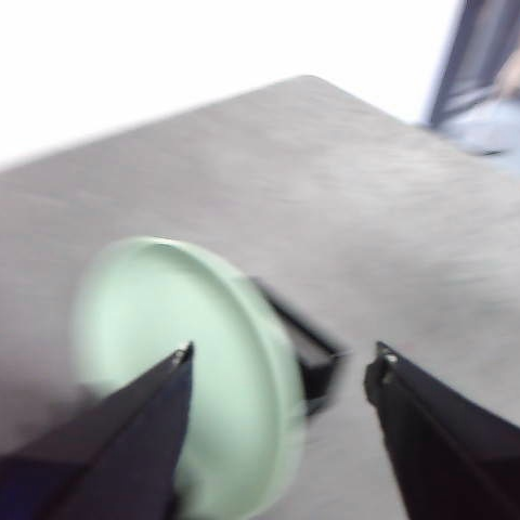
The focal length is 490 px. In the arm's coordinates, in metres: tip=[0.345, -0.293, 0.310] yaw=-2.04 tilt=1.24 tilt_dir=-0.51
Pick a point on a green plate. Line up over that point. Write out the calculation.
Green plate: at (156, 295)
Going straight down, the gripper lands: below the picture
Gap right in the picture ≈ -0.078 m
Gap up in the picture ≈ 0.186 m
Picture right, in the arm's axes = (cos(yaw), sin(yaw)) = (cos(-2.04), sin(-2.04)) = (-0.452, -0.892)
Picture up, in the arm's axes = (-sin(yaw), cos(yaw)) = (0.892, -0.452)
Move = gap right × picture right + gap up × picture up = -0.078 × (-0.452, -0.892) + 0.186 × (0.892, -0.452) = (0.201, -0.014) m
Goal = tip + move = (0.345, -0.293) + (0.201, -0.014) = (0.546, -0.307) m
Length of the move = √(0.201² + (-0.014)²) = 0.201 m
Lined up already (within 0.02 m)? 0.201 ≥ 0.02, so no
